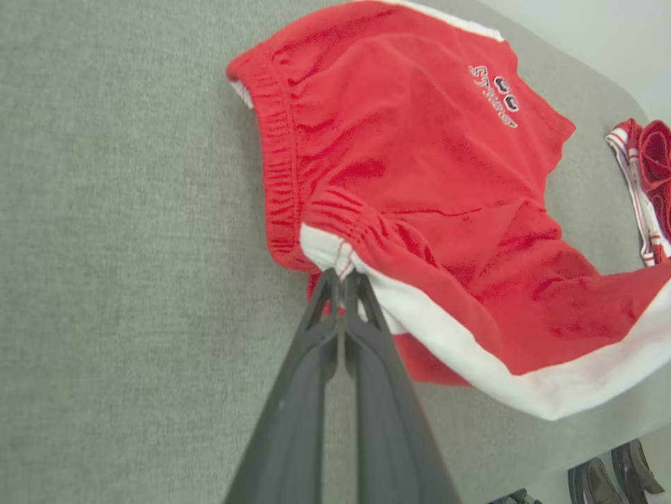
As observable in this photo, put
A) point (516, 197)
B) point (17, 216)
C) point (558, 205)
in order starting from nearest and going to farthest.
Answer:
point (17, 216) < point (516, 197) < point (558, 205)

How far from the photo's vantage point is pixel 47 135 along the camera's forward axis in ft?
0.431

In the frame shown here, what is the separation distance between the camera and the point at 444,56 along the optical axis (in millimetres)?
222

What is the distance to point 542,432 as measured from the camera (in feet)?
0.745

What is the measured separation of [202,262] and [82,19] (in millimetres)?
125

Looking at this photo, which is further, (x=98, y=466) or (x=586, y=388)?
(x=586, y=388)

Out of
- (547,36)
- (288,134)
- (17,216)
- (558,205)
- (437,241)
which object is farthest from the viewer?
(547,36)

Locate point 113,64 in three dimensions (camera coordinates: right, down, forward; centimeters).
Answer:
(-10.1, -8.5, 14.8)

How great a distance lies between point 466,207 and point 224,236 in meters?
0.141

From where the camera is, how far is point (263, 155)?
15.8cm

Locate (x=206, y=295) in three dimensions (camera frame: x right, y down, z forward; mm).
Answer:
(-56, 19, 147)

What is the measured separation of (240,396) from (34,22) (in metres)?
0.186

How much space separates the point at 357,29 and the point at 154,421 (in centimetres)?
22.4

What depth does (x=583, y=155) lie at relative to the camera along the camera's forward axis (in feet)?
1.081

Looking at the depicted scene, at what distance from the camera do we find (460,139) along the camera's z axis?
21.4cm

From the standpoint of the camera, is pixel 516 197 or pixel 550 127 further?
pixel 550 127

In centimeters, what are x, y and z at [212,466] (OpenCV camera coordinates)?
(-5.1, 8.8, 14.0)

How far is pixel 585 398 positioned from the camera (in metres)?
0.161

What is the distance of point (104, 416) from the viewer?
0.415 feet

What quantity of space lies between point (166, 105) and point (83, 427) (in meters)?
0.137

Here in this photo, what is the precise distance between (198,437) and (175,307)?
2.12 inches

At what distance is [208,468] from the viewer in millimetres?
140

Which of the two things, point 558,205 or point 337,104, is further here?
point 558,205
